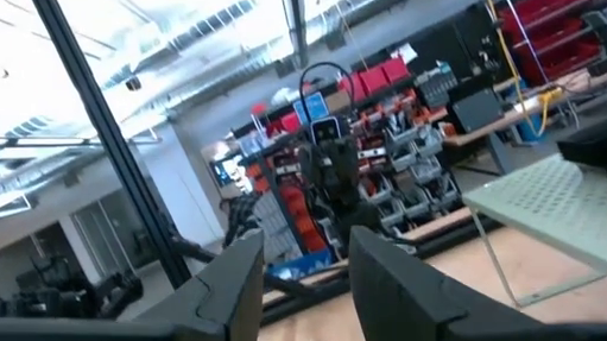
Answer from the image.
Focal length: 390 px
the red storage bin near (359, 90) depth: 86 inches
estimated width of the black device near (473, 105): 10 inches
